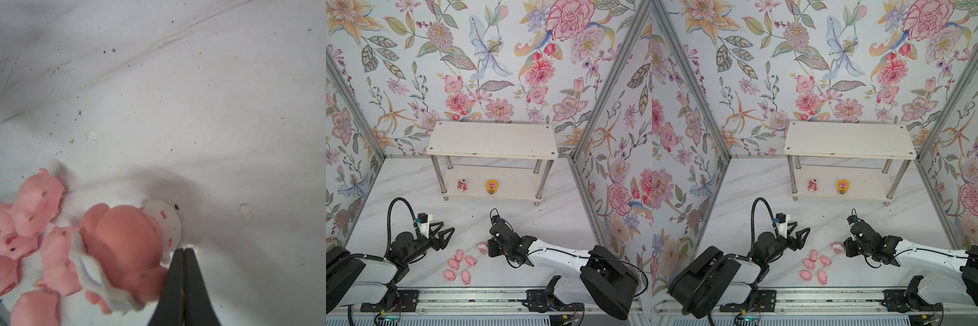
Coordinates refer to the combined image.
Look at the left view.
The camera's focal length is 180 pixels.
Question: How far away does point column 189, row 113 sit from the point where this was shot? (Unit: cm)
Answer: Around 13.0 centimeters

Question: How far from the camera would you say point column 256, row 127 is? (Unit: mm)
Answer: Around 110 millimeters

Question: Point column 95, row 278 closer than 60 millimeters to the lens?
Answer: No

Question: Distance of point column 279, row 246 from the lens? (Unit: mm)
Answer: Around 103 millimeters

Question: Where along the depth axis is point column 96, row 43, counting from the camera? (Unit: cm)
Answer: Around 17.1 centimeters

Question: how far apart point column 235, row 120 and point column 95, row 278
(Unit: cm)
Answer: Around 11.0 centimeters

